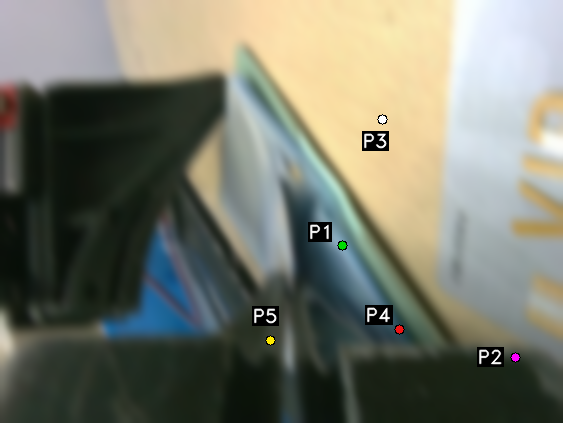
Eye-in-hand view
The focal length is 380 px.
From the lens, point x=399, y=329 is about 4.3 in away.
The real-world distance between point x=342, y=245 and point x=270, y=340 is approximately 2.1 in.
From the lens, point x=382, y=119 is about 3.9 in away.
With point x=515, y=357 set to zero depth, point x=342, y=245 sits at 3.6 in.
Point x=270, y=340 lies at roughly 3.1 in from the camera.
